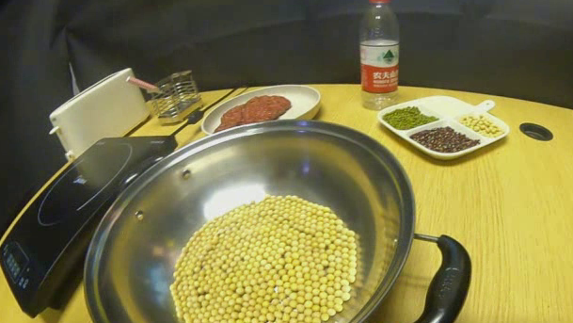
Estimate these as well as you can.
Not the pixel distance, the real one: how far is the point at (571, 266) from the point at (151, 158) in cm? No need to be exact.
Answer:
Approximately 51cm.
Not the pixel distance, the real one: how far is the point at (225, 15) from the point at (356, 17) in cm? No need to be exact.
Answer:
Approximately 32cm.
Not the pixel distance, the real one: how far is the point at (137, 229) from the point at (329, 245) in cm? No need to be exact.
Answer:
Approximately 19cm.
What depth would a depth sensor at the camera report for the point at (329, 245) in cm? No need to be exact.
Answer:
Approximately 24cm.
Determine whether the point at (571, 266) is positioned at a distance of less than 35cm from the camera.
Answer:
Yes.
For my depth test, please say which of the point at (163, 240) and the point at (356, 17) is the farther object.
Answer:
The point at (356, 17).
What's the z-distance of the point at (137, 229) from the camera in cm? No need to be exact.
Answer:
Approximately 27cm.
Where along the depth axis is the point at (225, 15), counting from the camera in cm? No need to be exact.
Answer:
Approximately 65cm.
